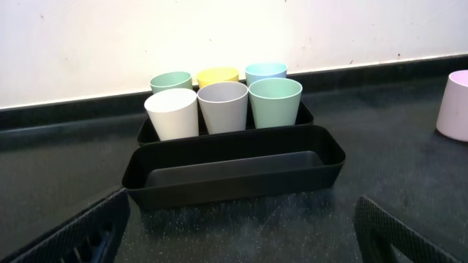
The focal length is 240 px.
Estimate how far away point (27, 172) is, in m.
0.376
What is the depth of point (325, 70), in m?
0.485
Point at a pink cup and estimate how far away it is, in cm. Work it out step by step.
Position in the image: (455, 106)
Endpoints: (451, 72), (451, 138)
Size in the image = 138 − 72 = 66 px
True size ≈ 9.6 cm
Distance = focal length × true size ÷ size in the image = 240 × 9.6 ÷ 66 = 34.9 cm
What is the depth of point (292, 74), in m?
0.484
